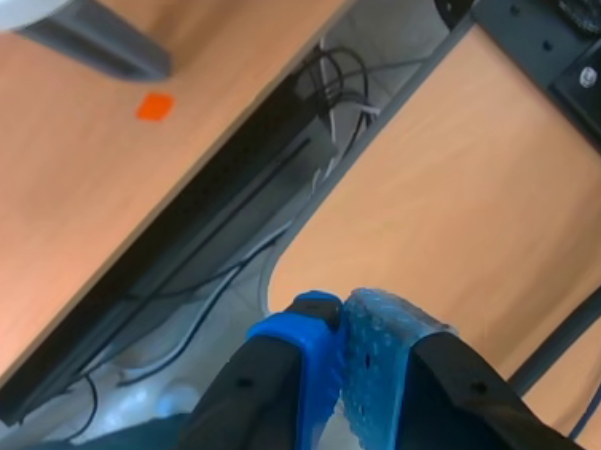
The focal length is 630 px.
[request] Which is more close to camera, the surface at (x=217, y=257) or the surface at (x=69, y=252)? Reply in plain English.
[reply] From the camera's viewpoint, the closer of the surface at (x=217, y=257) and the surface at (x=69, y=252) is the surface at (x=69, y=252).
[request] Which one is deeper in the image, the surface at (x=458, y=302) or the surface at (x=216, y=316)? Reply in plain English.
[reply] From the camera's viewpoint, the farther of the surface at (x=216, y=316) and the surface at (x=458, y=302) is the surface at (x=216, y=316).
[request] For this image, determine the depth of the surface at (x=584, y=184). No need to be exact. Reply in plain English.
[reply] The surface at (x=584, y=184) appears at a camera distance of 0.41 metres.
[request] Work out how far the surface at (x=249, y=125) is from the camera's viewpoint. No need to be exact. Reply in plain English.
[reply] From the lens, the surface at (x=249, y=125) is about 0.59 metres away.
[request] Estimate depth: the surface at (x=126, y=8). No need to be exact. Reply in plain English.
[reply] Looking through the camera, the surface at (x=126, y=8) is about 0.45 metres away.
